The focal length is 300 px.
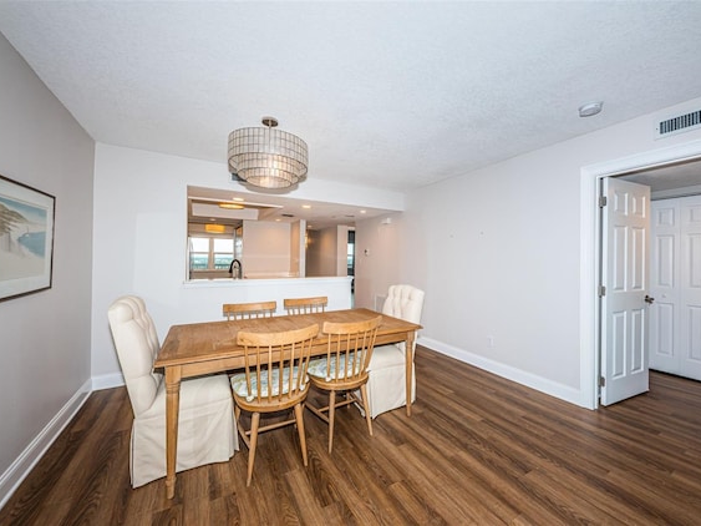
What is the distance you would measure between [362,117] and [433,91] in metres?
0.64

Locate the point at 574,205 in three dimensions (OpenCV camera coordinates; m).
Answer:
(2.16, -0.55, 2.78)

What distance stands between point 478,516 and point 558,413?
1570 millimetres

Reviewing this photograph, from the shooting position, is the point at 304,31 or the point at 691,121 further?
the point at 691,121

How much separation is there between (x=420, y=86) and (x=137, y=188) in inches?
122

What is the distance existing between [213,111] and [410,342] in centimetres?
251

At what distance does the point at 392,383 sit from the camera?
8.76ft

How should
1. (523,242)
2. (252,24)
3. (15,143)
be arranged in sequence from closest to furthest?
(252,24)
(15,143)
(523,242)

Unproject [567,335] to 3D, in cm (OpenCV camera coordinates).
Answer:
(213, 71, 285)

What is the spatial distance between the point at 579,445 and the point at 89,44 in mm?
4065

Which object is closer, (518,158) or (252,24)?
(252,24)

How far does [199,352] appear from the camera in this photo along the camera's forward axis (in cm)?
197

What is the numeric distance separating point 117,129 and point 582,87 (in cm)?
381

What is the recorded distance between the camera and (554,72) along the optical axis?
6.04 ft

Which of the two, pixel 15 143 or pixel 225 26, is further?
pixel 15 143

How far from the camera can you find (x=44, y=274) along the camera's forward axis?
7.31ft

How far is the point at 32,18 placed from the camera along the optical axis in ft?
5.28

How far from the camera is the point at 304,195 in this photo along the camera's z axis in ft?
14.3

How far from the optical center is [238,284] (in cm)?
385

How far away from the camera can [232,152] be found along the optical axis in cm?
228

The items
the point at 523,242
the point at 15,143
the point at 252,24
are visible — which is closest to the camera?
the point at 252,24

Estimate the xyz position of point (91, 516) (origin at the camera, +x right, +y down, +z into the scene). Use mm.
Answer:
(-1344, 1324, 1668)

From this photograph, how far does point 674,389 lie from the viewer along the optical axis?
3.06 metres
